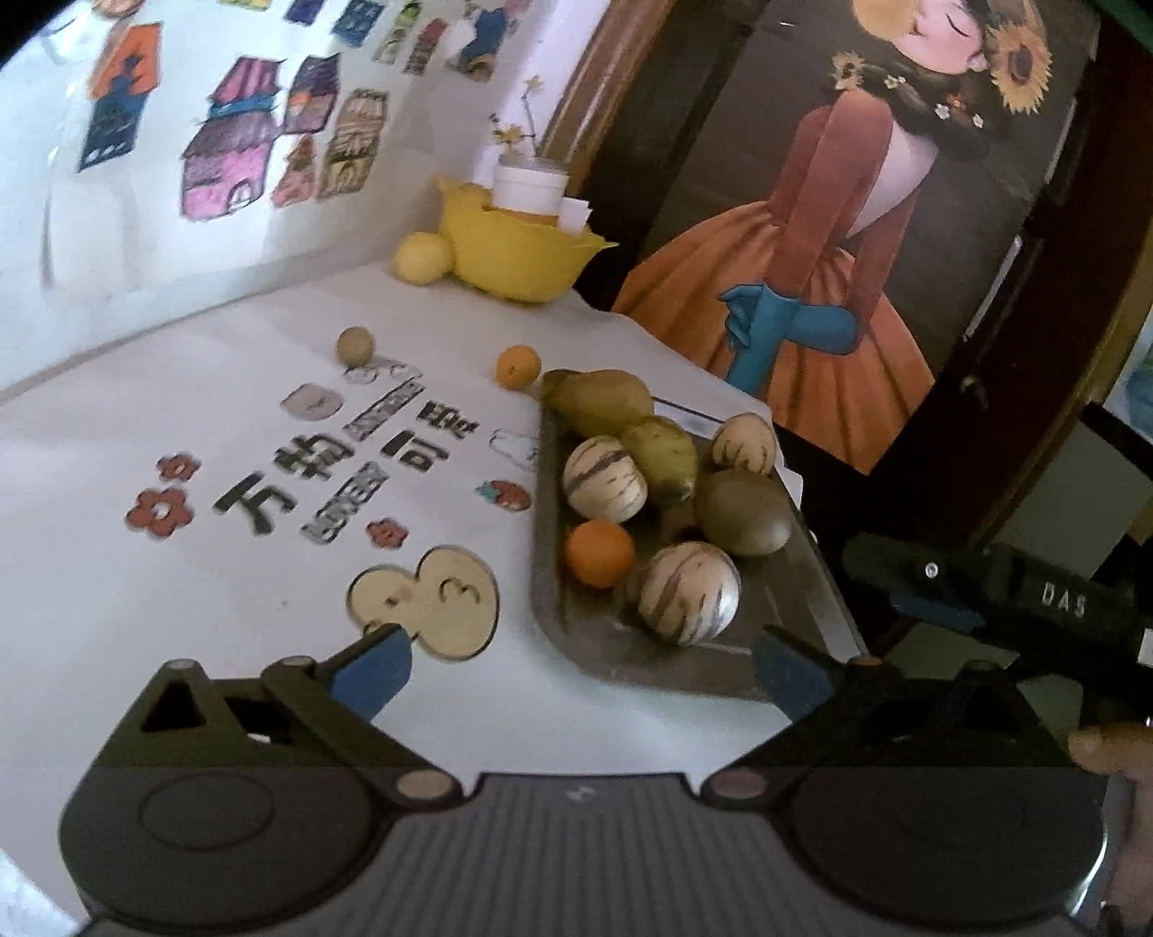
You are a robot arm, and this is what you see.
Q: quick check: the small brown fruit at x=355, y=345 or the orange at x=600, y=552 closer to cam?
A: orange
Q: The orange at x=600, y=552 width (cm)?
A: 4
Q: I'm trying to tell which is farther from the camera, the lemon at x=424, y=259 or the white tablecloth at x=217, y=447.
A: lemon
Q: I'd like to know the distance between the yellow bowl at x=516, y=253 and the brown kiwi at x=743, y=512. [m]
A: 0.37
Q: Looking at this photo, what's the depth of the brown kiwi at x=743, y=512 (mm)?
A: 315
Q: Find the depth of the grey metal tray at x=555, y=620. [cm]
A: 22
